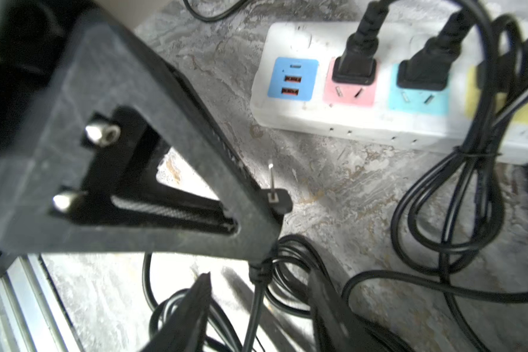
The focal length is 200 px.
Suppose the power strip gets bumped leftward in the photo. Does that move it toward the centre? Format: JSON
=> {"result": "yes"}
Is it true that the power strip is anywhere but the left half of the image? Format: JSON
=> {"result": "yes"}
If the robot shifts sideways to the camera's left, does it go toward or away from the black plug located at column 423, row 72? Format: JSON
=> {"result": "away from"}
